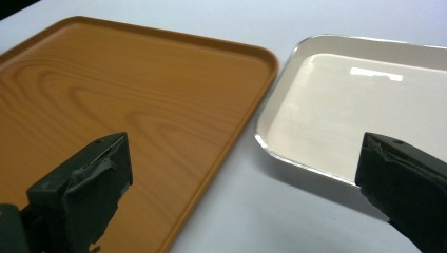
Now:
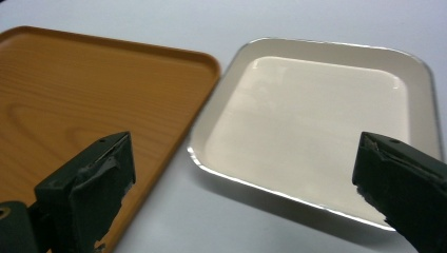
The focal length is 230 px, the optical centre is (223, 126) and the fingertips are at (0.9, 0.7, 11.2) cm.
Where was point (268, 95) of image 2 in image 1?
[328, 92]
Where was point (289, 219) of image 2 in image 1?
[357, 210]
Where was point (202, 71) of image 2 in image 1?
[258, 64]
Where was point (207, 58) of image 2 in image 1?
[262, 52]
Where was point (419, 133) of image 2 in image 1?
out of view
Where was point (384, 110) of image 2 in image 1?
out of view
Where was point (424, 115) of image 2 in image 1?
out of view
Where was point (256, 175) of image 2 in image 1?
[324, 165]
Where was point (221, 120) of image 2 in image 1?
[282, 113]
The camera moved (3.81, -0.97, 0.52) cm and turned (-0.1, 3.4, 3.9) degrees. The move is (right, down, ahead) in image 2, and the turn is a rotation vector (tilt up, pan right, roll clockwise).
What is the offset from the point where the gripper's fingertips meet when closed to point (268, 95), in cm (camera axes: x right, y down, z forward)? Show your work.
In image 1: (328, 92)
Lens distortion: small
Corrected for the turn = (328, 92) rotated by (0.1, -3.4, -3.9) degrees = (309, 86)
Disparity in x = 309 - 268 = 41 px
Pixels from centre = 309 - 223 = 86 px
Depth = (focal length × move right - pixels from centre × move ahead) / disparity = (230 × 3.81 - 86 × 0.52) / 41 = (876.3 - 44.72) / 41 = 831.58 / 41 = 20.3 cm
Right of the camera = (x - centre x) × depth / focal length = (268 - 223) × 20.3 / 230 = 4.0 cm
Down from the camera = (y - centre y) × depth / focal length = (95 - 126) × 20.3 / 230 = -2.7 cm
From the fingertips = (right, down, depth) - fingertips = (4.0, -2.7, 20.3) - (0.9, 0.7, 11.2) = (3.1, -3.4, 9.1) cm
If I closed now, would that point be between the fingertips? no
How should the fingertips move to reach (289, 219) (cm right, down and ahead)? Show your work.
In image 1: (357, 210)
Lens distortion: small
Corrected for the turn = (357, 210) rotated by (0.1, -3.4, -3.9) degrees = (344, 198)
Disparity in x = 344 - 289 = 55 px
Pixels from centre = 344 - 223 = 121 px
Depth = (focal length × move right - pixels from centre × move ahead) / disparity = (230 × 3.81 - 121 × 0.52) / 55 = (876.3 - 62.92) / 55 = 813.38 / 55 = 14.8 cm
Right of the camera = (x - centre x) × depth / focal length = (289 - 223) × 14.8 / 230 = 4.2 cm
Down from the camera = (y - centre y) × depth / focal length = (219 - 126) × 14.8 / 230 = 6.0 cm
From the fingertips = (right, down, depth) - fingertips = (4.2, 6.0, 14.8) - (0.9, 0.7, 11.2) = (3.3, 5.3, 3.6) cm
If I closed now, would that point be between the fingertips? no
